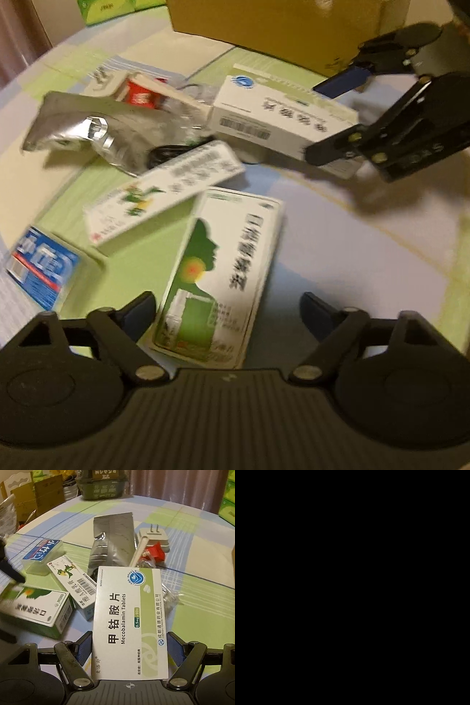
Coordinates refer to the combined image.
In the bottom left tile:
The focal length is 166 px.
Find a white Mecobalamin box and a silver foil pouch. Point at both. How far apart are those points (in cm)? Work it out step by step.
White Mecobalamin box: at (130, 619), depth ≈ 13.3 cm
Silver foil pouch: at (112, 539), depth ≈ 25.8 cm
Offset across the image ≈ 11.4 cm
Depth offset = 25.8 - 13.3 = 12.5 cm
Total distance = √(offset across the image² + depth offset²) = √(11.4² + 12.5²) = 16.9 cm
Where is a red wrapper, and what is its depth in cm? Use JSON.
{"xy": [154, 553], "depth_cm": 28.2}
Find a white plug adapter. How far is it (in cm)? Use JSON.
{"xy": [154, 537], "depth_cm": 31.1}
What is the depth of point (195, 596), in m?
0.248
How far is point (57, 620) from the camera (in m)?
0.177
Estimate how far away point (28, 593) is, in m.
0.195
